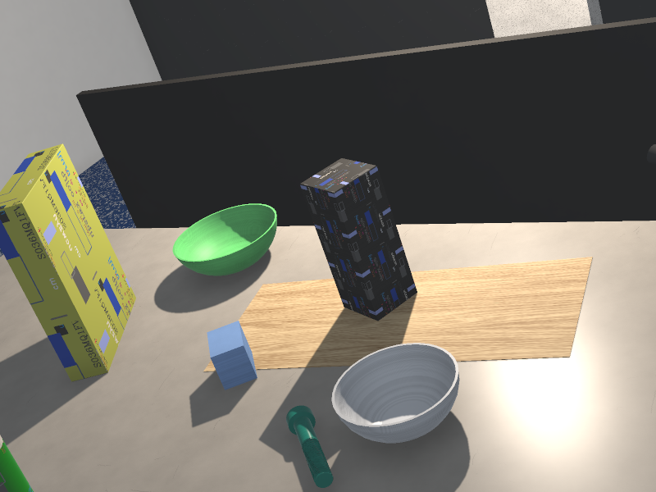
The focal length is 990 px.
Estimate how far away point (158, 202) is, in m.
2.11
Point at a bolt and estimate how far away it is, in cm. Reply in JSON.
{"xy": [310, 444], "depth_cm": 105.7}
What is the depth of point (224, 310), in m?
1.43
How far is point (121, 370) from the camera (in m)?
1.37
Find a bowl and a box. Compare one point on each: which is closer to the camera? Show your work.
Bowl: pixel (398, 392), depth ≈ 111.3 cm
Box: pixel (65, 261), depth ≈ 133.0 cm
Depths: 111.3 < 133.0
Answer: bowl
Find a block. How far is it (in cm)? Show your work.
Location: (231, 355)
Edge pixels: (220, 327), (241, 383)
Size in the image = √((241 - 220)² + (383 - 327)²) = 60 px
Physical size ≈ 7.9 cm
Distance = focal length · physical size / size in the image = 990 · 7.9 / 60 = 130.3 cm
